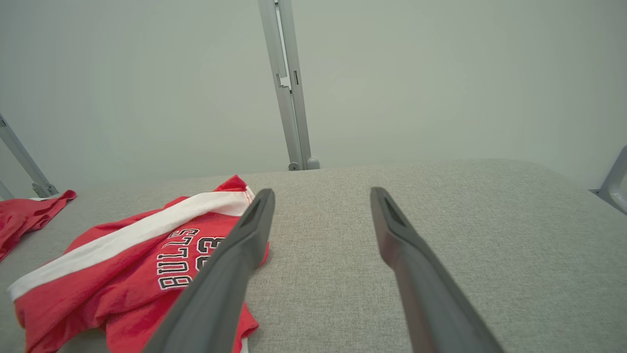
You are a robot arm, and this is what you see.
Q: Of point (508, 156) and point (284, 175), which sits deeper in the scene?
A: point (508, 156)
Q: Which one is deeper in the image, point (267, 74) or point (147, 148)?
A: point (147, 148)
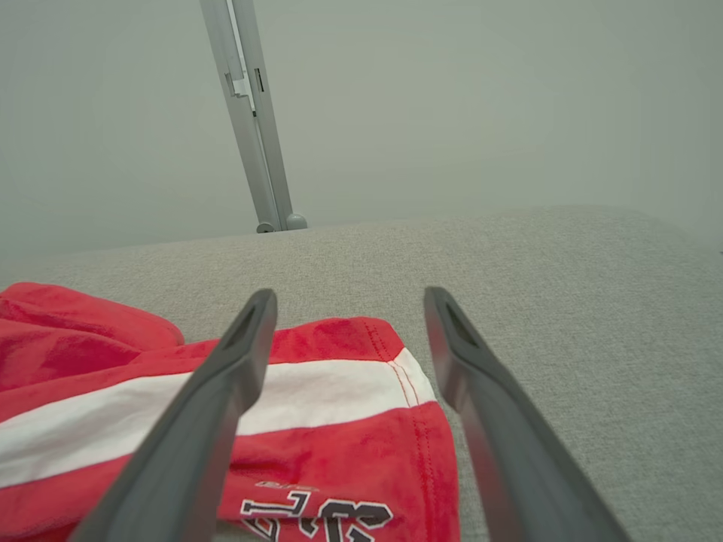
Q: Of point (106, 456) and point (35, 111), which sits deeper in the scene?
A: point (35, 111)
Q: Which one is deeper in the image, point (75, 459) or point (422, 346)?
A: point (422, 346)
